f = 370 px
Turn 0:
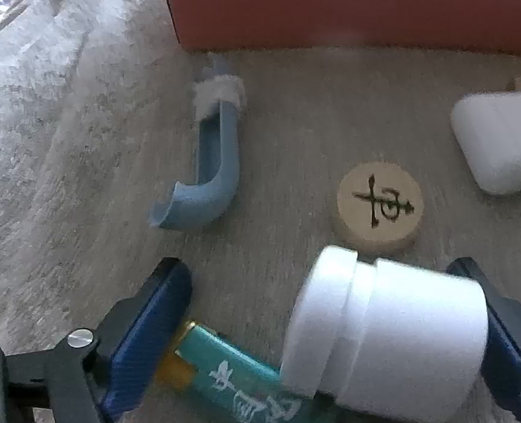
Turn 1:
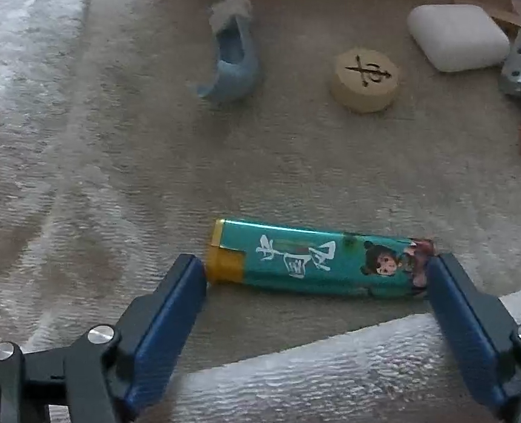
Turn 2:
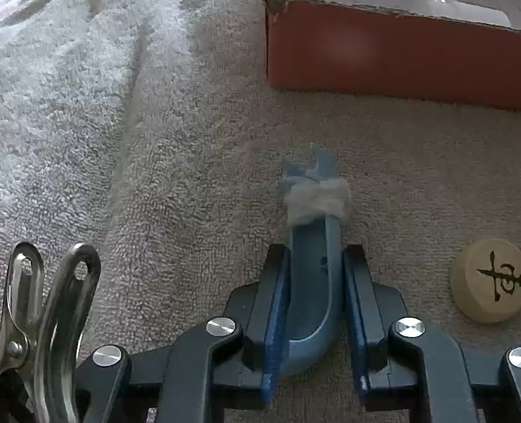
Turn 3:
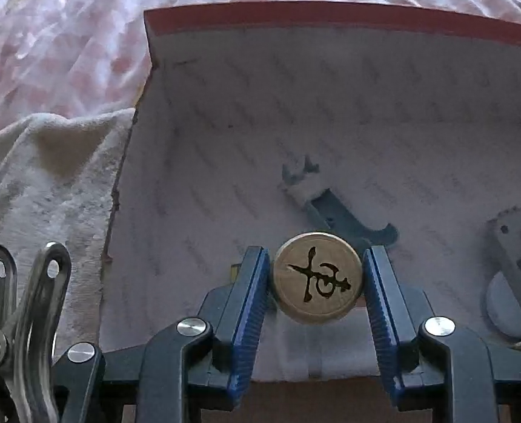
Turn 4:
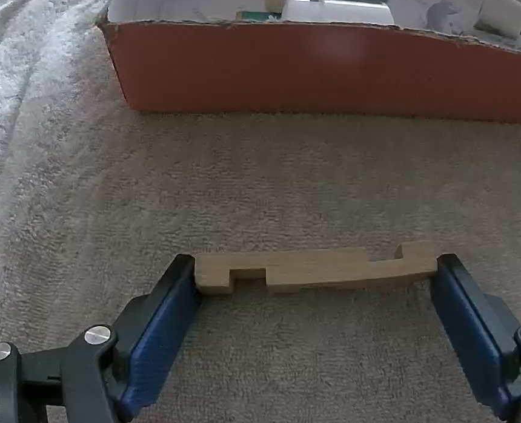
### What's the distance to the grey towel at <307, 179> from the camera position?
~14.2 centimeters

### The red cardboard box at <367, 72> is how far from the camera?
~12.9 centimeters

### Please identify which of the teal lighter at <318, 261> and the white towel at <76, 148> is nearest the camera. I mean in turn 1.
the teal lighter

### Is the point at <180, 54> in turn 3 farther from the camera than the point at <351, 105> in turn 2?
yes

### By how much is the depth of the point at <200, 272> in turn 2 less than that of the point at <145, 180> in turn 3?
6.4 centimeters

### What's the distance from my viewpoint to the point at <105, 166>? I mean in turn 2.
~13.8 centimeters

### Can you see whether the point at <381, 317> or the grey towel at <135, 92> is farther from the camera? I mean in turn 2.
the grey towel at <135, 92>

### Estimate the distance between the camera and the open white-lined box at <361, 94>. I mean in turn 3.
~21.9 centimeters

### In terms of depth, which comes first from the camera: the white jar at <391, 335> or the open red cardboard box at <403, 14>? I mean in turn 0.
the white jar

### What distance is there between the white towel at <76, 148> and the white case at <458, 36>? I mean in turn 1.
~18.8 centimeters

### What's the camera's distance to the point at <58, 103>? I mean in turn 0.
~16.1 centimeters

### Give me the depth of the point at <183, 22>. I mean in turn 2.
~18.6 centimeters

